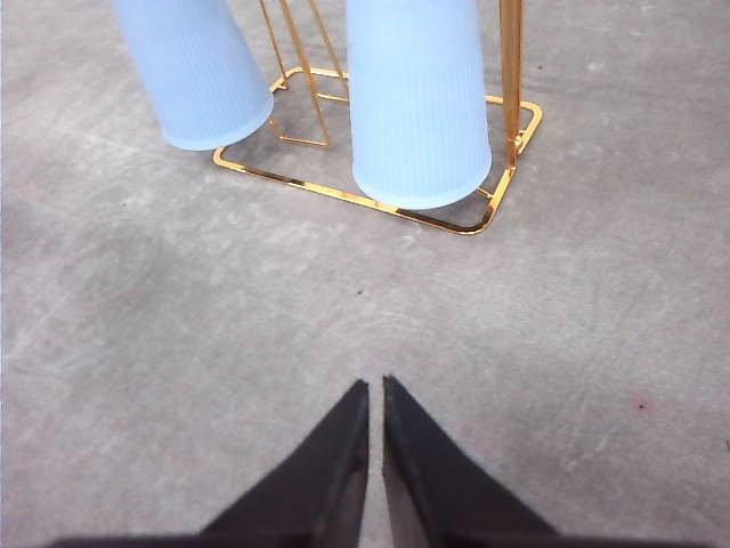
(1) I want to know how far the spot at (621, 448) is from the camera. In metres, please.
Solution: Maybe 0.236 metres.
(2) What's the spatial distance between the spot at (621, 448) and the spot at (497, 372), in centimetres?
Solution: The distance is about 6.4 centimetres.
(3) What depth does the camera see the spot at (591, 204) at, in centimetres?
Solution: It's 32.0 centimetres away.
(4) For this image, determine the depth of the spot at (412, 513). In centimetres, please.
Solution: Approximately 7.9 centimetres.
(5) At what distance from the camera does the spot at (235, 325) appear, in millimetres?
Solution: Roughly 315 millimetres.
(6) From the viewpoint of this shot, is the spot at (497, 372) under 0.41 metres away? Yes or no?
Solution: Yes.
